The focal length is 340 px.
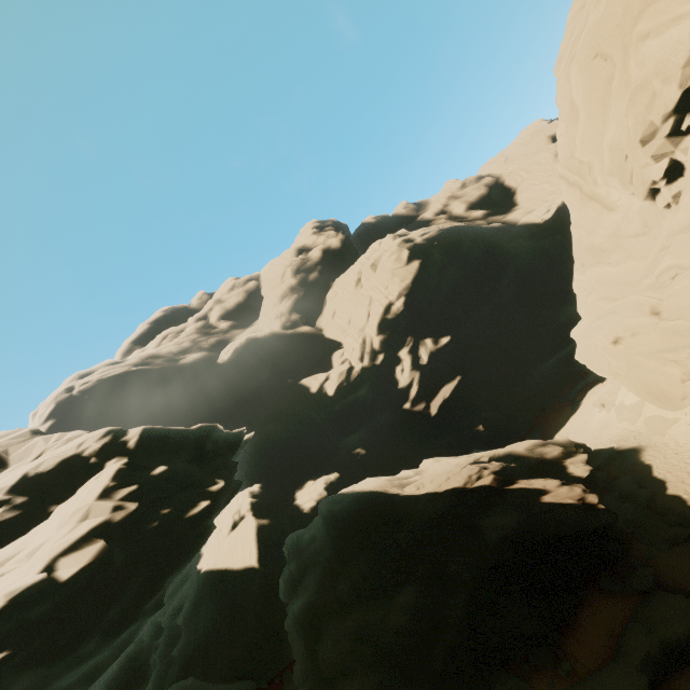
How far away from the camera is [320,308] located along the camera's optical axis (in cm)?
7469

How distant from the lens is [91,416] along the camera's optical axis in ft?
199

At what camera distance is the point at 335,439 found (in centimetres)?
5122

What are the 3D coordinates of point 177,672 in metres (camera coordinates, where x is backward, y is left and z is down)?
(-28.97, 14.08, 27.48)

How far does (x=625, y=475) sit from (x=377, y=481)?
14384 mm

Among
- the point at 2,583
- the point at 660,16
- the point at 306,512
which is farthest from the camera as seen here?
the point at 306,512

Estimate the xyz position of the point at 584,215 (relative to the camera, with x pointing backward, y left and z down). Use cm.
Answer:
(-2608, -1813, -982)

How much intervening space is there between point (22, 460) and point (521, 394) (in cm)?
5379

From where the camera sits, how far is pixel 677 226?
800 inches

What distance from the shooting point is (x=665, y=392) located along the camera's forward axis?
70.6ft

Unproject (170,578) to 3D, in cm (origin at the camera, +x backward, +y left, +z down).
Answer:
(-1105, 558, 747)

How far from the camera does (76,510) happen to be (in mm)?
11625

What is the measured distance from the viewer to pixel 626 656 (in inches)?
456

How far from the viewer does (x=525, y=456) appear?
838 inches

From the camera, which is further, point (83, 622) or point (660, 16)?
point (660, 16)

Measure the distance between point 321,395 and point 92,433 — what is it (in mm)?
41300

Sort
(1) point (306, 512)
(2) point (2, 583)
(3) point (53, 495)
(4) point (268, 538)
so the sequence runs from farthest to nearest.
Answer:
1. (1) point (306, 512)
2. (4) point (268, 538)
3. (3) point (53, 495)
4. (2) point (2, 583)

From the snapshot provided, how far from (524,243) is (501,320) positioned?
17699mm

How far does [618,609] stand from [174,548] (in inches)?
631

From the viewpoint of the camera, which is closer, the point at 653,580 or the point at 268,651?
the point at 653,580

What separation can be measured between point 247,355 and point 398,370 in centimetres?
3050

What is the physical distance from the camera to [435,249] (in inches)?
2362

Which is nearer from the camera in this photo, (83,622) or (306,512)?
(83,622)
